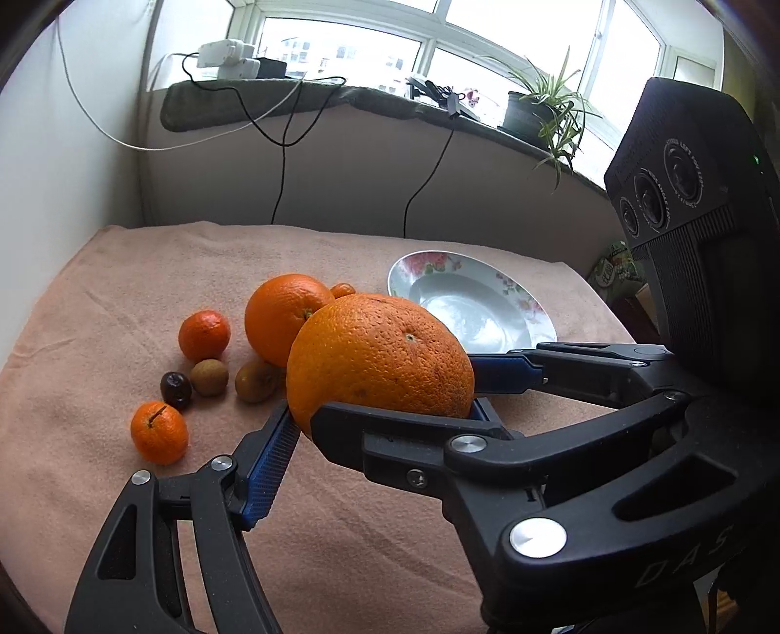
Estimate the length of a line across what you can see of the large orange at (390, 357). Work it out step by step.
Actual span ≈ 6.3 cm
Edge pixels: (286, 369), (463, 349)
Span in the image = √((463 − 286)² + (369 − 349)²) = 178 px
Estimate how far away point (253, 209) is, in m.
0.442
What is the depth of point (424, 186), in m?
0.489
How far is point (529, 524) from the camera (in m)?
0.028
